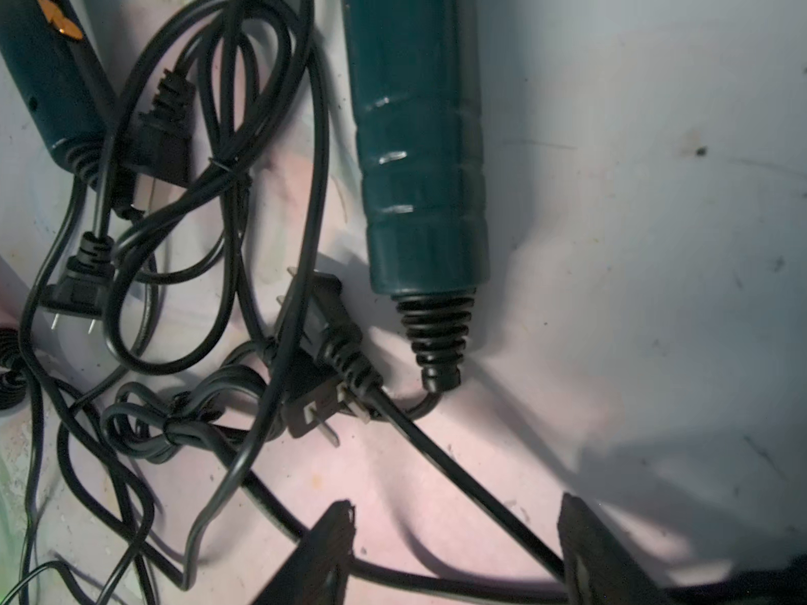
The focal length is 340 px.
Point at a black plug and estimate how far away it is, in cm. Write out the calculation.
Location: (160, 147)
Edges: (155, 177), (186, 79)
Size in pixels = √((186 − 155)² + (177 − 79)²) = 103 px
Physical size ≈ 4.1 cm
Distance from the camera = focal length × physical size / size in pixels = 340 × 4.1 / 103 = 13.5 cm
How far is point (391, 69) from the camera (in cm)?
7.5
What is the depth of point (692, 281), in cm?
8.7
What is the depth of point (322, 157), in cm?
12.2
